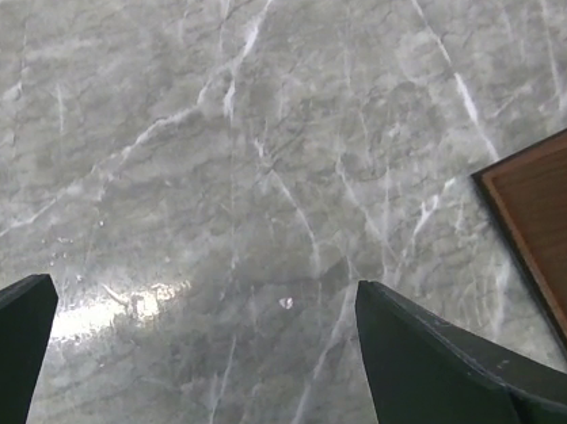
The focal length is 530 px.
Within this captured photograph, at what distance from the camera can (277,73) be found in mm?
315

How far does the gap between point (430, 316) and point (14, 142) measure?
251 millimetres

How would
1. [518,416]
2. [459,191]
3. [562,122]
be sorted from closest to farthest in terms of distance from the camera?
1. [518,416]
2. [459,191]
3. [562,122]

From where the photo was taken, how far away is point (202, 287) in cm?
28.5

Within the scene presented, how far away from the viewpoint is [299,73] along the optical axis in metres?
0.317

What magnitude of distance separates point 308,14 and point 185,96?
0.300 feet

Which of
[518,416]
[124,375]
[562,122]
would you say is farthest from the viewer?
[562,122]

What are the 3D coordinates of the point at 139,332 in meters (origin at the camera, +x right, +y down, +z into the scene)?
(-0.077, 0.064, 0.274)

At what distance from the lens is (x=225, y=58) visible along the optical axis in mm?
311

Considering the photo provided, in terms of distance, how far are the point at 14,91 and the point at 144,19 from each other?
8.5 centimetres

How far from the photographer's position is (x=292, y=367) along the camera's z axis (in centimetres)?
28.6

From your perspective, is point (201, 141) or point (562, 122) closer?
point (201, 141)

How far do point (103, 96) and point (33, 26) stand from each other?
0.059 m

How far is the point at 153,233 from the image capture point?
0.285 m

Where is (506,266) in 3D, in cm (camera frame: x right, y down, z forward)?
(12.7, 3.1, 31.9)

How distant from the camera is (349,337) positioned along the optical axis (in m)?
0.295

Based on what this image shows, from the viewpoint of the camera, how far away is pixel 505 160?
1.020 feet

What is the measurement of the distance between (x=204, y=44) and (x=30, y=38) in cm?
10.0

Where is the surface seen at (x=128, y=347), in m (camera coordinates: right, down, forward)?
(-0.082, 0.072, 0.272)

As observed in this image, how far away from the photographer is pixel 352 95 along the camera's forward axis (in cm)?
32.1

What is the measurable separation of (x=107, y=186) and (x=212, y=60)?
9.5cm

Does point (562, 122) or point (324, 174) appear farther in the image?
point (562, 122)
